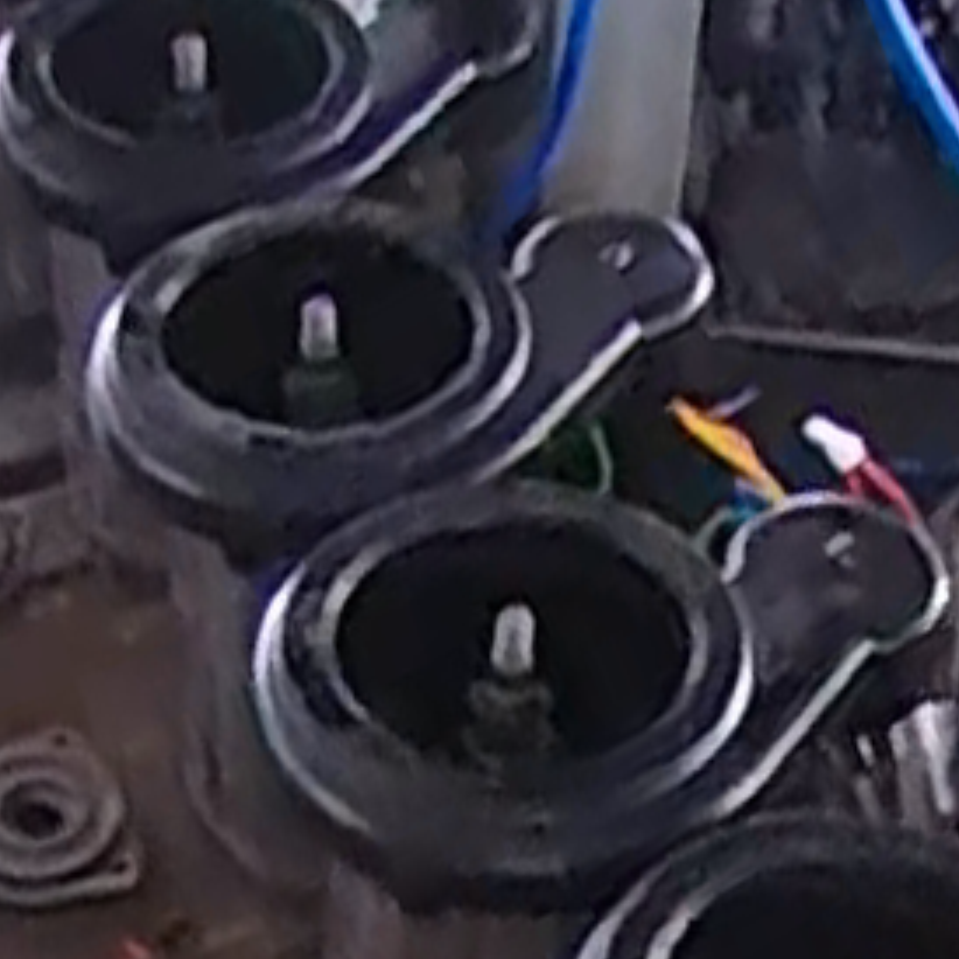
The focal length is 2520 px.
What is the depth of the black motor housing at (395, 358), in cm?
69.4
